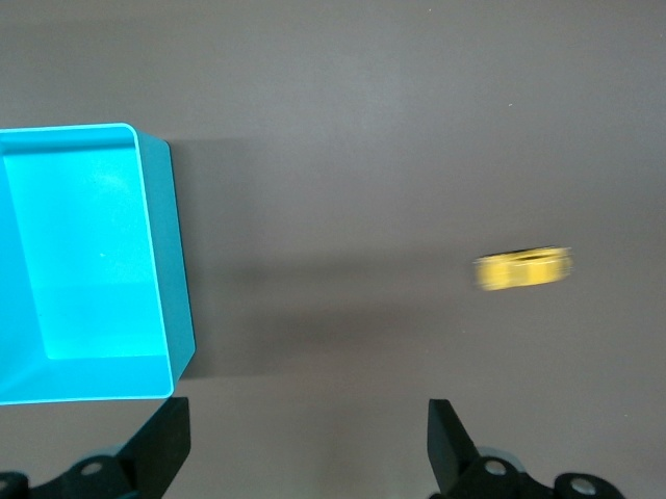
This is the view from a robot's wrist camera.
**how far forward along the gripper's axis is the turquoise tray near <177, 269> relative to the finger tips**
Approximately 36.3 cm.

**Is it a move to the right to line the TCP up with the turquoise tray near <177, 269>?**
Nope.

